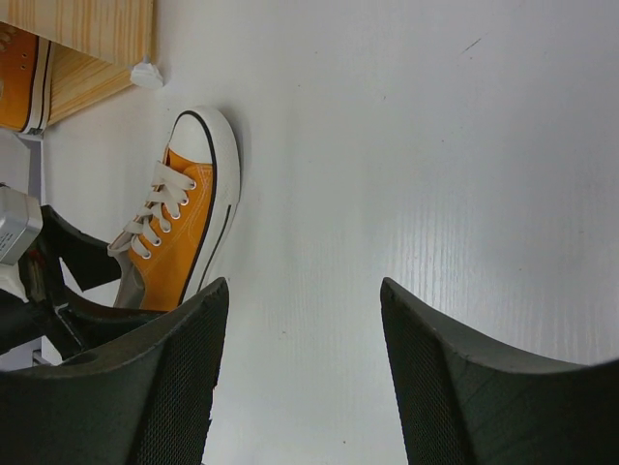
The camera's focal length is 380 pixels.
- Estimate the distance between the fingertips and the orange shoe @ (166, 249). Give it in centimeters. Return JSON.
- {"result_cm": 24.9}
